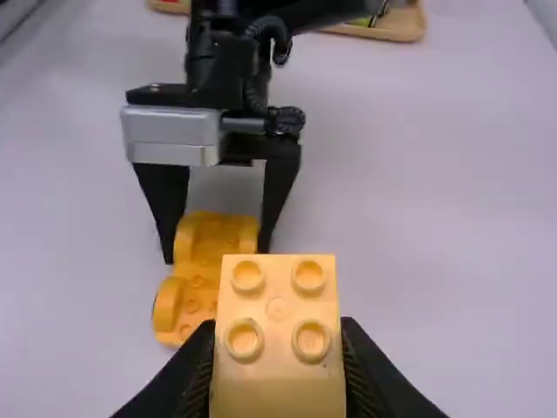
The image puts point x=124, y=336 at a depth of 217 millimetres.
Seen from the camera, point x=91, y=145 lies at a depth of 303 millimetres.
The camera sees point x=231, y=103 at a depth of 149 millimetres.
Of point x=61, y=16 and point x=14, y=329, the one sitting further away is point x=61, y=16.
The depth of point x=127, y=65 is 370 millimetres.
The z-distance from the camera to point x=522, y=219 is 300 millimetres.
